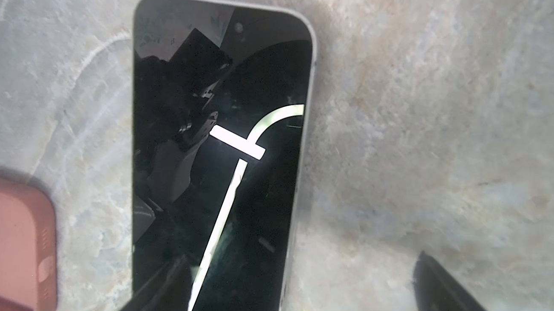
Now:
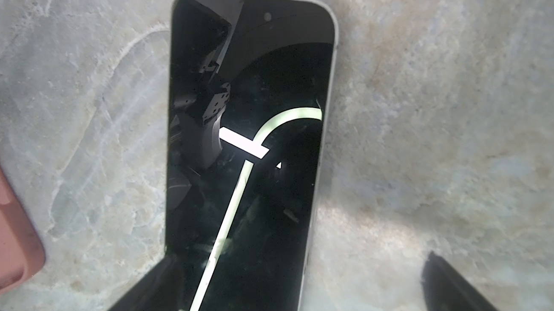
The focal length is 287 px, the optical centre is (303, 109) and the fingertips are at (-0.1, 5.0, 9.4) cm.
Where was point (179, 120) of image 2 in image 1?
[143, 139]
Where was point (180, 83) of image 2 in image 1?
[144, 98]
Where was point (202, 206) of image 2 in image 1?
[171, 231]
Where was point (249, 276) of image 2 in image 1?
[222, 306]
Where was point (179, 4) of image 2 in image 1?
[143, 13]
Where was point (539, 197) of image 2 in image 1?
[535, 228]
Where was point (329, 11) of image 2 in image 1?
[307, 23]
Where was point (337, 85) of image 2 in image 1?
[317, 102]
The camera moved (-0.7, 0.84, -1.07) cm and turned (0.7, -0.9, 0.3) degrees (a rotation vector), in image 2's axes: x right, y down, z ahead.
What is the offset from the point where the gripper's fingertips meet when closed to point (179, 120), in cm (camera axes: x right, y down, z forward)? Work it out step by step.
Same point in image 1: (143, 139)
Lens distortion: small
Corrected for the turn = (143, 139) rotated by (-0.7, 0.9, -0.3) degrees = (149, 143)
Shift in x = 149 - 179 = -30 px
Pixels from centre = 149 - 303 = -154 px
Depth = (focal length * move right - pixels from centre * move ahead) / shift = (287 * (-0.7) - (-154) * (-1.07)) / (-30) = (-200.9 - 164.78) / (-30) = -365.68 / (-30) = 12.2 cm
Right of the camera = (x - centre x) * depth / focal length = (179 - 303) * 12.2 / 287 = -5.3 cm
Down from the camera = (y - centre y) * depth / focal length = (120 - 109) * 12.2 / 287 = 0.5 cm
From the fingertips = (right, down, depth) - fingertips = (-5.3, 0.5, 12.2) - (-0.1, 5.0, 9.4) = (-5.2, -4.5, 2.8) cm
Between the fingers? no
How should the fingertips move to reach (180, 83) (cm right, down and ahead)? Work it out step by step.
Same point in image 1: (144, 98)
Lens distortion: small
Corrected for the turn = (144, 98) rotated by (-0.7, 0.9, -0.3) degrees = (150, 102)
Shift in x = 150 - 180 = -30 px
Pixels from centre = 150 - 303 = -153 px
Depth = (focal length * move right - pixels from centre * move ahead) / shift = (287 * (-0.7) - (-153) * (-1.07)) / (-30) = (-200.9 - 163.71) / (-30) = -364.61 / (-30) = 12.2 cm
Right of the camera = (x - centre x) * depth / focal length = (180 - 303) * 12.2 / 287 = -5.2 cm
Down from the camera = (y - centre y) * depth / focal length = (83 - 109) * 12.2 / 287 = -1.1 cm
From the fingertips = (right, down, depth) - fingertips = (-5.2, -1.1, 12.2) - (-0.1, 5.0, 9.4) = (-5.1, -6.1, 2.8) cm
Between the fingers? no
